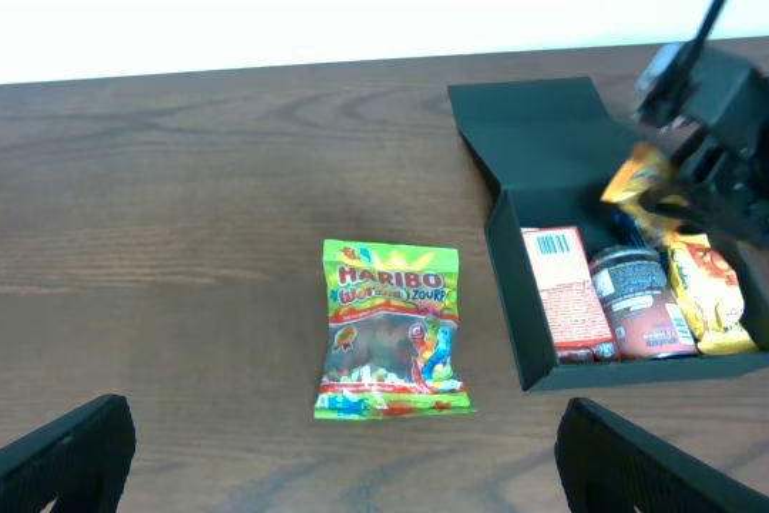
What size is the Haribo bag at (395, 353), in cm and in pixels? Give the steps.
Actual size ≈ 17.5 cm
Opposite edges: (393, 417), (401, 245)
Size in pixels = √((401 - 393)² + (417 - 245)²) = 172 px
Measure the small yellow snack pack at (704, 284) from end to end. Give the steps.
Actual size ≈ 10.9 cm
Opposite edges: (690, 235), (726, 354)
Size in pixels = √((726 - 690)² + (354 - 235)²) = 124 px
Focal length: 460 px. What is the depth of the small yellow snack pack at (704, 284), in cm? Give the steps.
Depth = focal length · actual size / size in pixels = 460 · 10.9 / 124 = 40.4 cm
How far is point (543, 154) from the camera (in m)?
0.509
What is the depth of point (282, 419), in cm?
43.2
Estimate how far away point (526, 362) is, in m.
0.429
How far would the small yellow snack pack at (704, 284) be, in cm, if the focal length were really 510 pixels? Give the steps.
Depth = focal length · actual size / size in pixels = 510 · 10.9 / 124 = 44.8 cm
